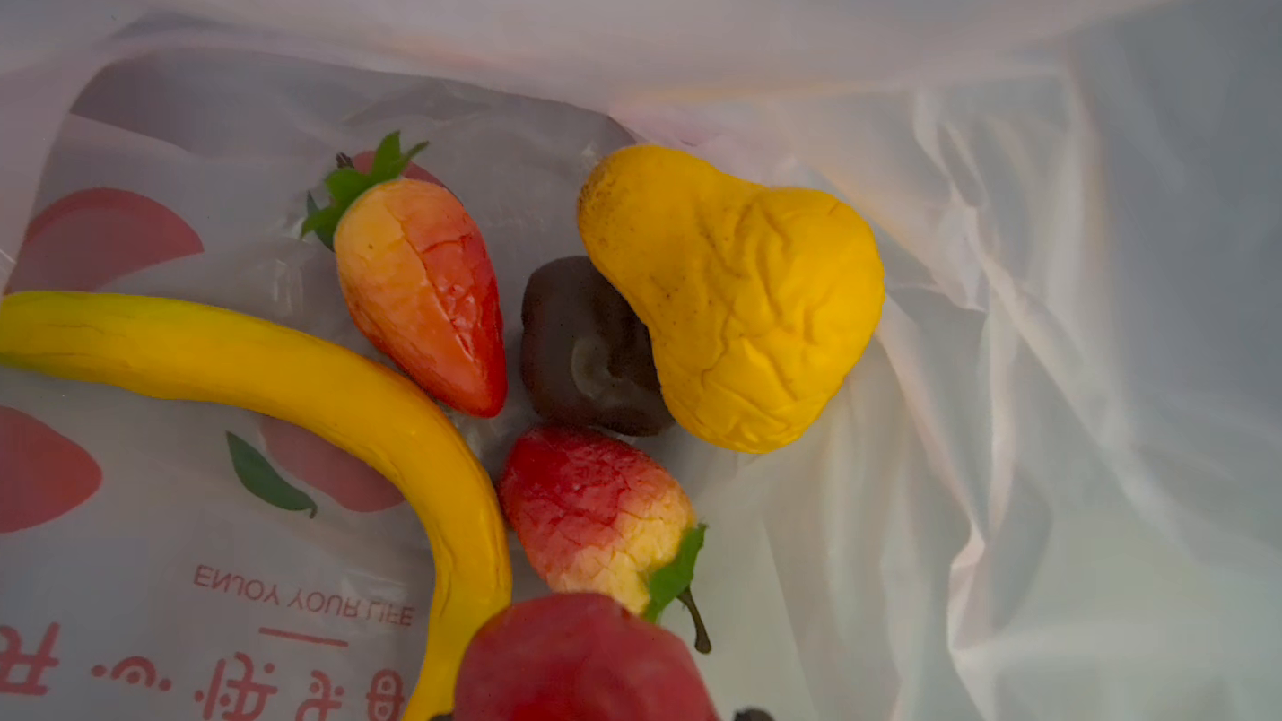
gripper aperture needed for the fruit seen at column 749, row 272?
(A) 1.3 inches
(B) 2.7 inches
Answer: (B) 2.7 inches
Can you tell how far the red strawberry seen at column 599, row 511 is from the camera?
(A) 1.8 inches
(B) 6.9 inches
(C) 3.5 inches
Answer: (B) 6.9 inches
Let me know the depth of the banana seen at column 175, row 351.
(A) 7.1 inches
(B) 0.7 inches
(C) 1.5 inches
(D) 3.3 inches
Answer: (A) 7.1 inches
